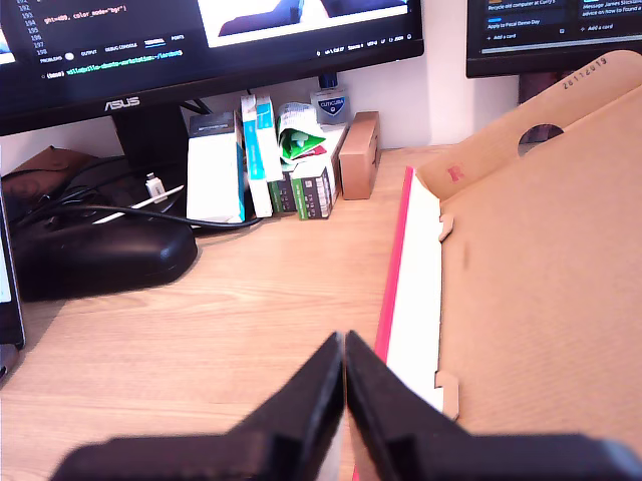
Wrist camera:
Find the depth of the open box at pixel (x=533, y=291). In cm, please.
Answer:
Its depth is about 27.1 centimetres.
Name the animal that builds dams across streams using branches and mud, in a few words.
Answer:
The beaver
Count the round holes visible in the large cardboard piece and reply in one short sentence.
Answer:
There is one round hole visible in the cardboard.
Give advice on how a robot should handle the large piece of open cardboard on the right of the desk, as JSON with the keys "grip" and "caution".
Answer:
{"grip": "pinch a thin edge gently", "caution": "avoid squeezing hard, since cardboard can bend or crush"}
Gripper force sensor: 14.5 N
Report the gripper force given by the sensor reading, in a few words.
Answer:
14.5 N
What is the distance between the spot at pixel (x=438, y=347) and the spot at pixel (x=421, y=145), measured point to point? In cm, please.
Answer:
Roughly 39.2 centimetres in a straight line.
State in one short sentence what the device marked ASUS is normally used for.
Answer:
It is normally used to display images and text from a computer.
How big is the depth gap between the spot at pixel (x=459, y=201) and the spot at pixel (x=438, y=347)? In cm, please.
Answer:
Close to 13.6 centimetres.
